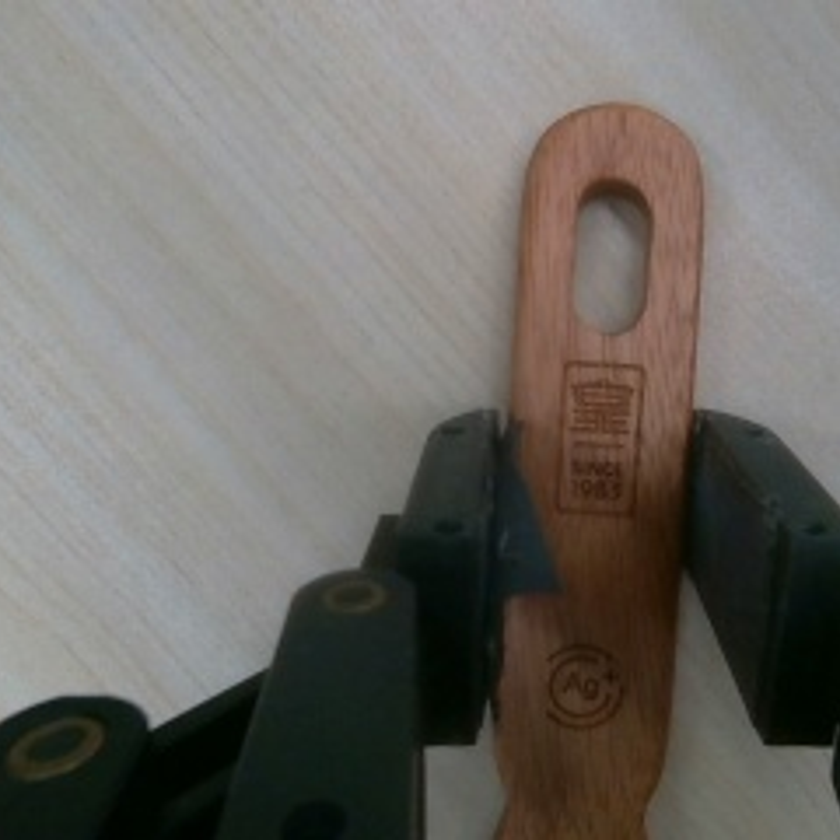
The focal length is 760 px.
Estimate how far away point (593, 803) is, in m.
0.089
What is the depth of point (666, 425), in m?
0.087
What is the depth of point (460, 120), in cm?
10.5
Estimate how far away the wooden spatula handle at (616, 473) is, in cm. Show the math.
Physical size ~ 1.9 cm
Edges: (524, 468), (684, 477)
Apparent size = sqrt((684 - 524)**2 + (477 - 468)**2) = 160 px
Distance from the camera = focal length * physical size / apparent size = 760 * 1.9 / 160 = 9.0 cm
